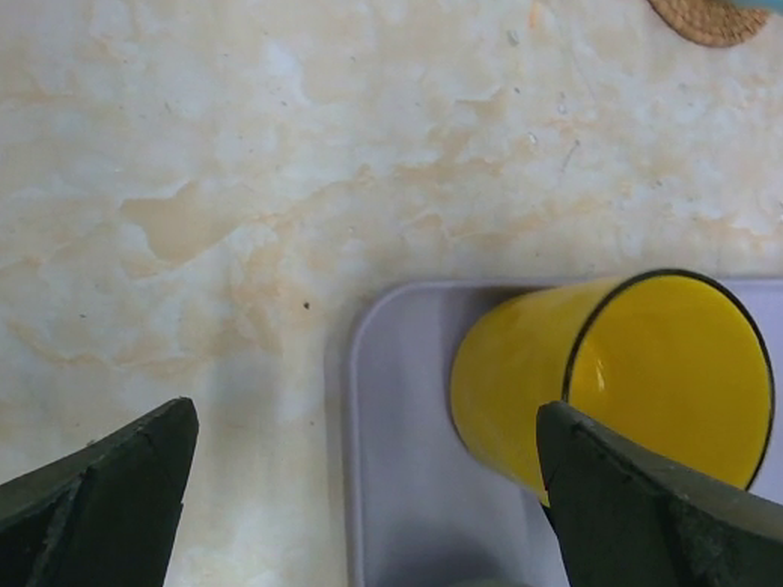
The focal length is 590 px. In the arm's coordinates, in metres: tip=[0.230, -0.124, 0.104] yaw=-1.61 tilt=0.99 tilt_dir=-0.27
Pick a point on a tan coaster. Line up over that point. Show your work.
Tan coaster: at (711, 23)
Where the gripper would land: (297, 406)
Offset right in the picture ≈ 0.217 m
Offset up in the picture ≈ 0.197 m
Picture right, in the arm's axes = (cos(yaw), sin(yaw)) = (cos(-1.61), sin(-1.61)) = (-0.039, -0.999)
Picture up, in the arm's axes = (-sin(yaw), cos(yaw)) = (0.999, -0.039)
Move = offset right × picture right + offset up × picture up = 0.217 × (-0.039, -0.999) + 0.197 × (0.999, -0.039) = (0.188, -0.224) m
Goal = tip + move = (0.230, -0.124) + (0.188, -0.224) = (0.418, -0.348) m
Distance to move = √(0.188² + (-0.224)²) = 0.292 m
Lined up already (within 0.02 m)? 0.292 ≥ 0.02, so no
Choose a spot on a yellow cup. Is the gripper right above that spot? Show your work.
Yellow cup: at (658, 354)
Where the gripper would land: (297, 406)
Offset right in the picture ≈ 0.140 m
Offset up in the picture ≈ 0.020 m
Picture right, in the arm's axes = (cos(yaw), sin(yaw)) = (cos(-1.61), sin(-1.61)) = (-0.039, -0.999)
Picture up, in the arm's axes = (-sin(yaw), cos(yaw)) = (0.999, -0.039)
Move = offset right × picture right + offset up × picture up = 0.140 × (-0.039, -0.999) + 0.020 × (0.999, -0.039) = (0.015, -0.141) m
Goal = tip + move = (0.230, -0.124) + (0.015, -0.141) = (0.245, -0.265) m
Distance to move = √(0.015² + (-0.141)²) = 0.142 m
Lined up (within 0.02 m)? 0.142 ≥ 0.02, so no
